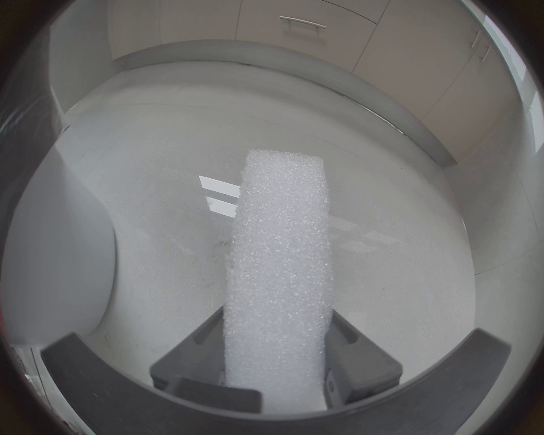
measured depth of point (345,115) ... 39 centimetres
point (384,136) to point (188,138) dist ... 62 centimetres
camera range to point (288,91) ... 39 centimetres
